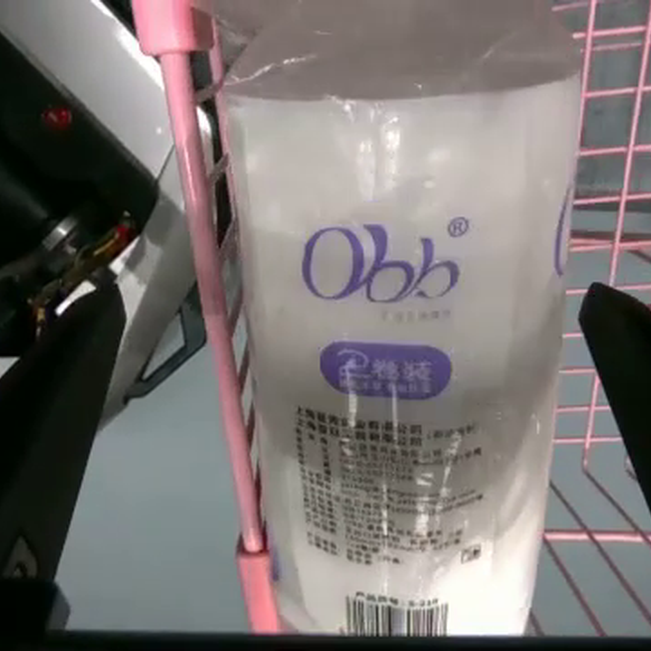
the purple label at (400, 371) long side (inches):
1
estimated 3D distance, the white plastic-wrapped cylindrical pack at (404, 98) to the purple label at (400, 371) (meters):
0.05
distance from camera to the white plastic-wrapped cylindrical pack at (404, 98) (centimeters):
9
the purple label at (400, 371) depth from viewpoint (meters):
0.11
